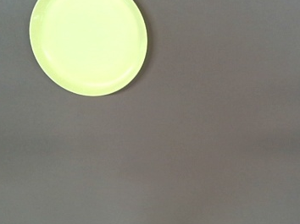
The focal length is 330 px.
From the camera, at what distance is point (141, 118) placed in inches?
22.81

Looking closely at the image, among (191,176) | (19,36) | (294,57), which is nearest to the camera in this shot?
(294,57)

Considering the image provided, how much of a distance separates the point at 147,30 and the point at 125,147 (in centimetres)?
21.1

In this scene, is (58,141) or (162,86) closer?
(162,86)

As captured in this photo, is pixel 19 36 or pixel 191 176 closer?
pixel 19 36

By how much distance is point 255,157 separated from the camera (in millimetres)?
579

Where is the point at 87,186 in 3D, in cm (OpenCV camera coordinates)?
(-11.7, 14.2, 63.4)

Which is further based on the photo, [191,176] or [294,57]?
[191,176]

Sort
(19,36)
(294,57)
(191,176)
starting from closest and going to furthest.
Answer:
(294,57) → (19,36) → (191,176)

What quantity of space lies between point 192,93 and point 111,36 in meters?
0.16

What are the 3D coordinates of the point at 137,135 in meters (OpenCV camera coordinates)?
(-0.021, 0.042, 0.590)

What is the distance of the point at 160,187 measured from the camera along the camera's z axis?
2.030 ft

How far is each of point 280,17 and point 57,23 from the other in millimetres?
355

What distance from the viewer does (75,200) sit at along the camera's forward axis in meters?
0.65

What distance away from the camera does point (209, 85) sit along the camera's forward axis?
1.795ft

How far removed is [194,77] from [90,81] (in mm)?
174

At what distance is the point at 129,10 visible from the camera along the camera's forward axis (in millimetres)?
519

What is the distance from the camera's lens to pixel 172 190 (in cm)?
61.8

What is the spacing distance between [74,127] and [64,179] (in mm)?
111

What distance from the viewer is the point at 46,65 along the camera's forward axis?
0.56 m

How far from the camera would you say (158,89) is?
559 millimetres

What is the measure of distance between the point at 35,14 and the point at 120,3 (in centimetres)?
13.4

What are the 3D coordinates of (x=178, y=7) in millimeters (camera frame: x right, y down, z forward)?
(45, -164, 514)
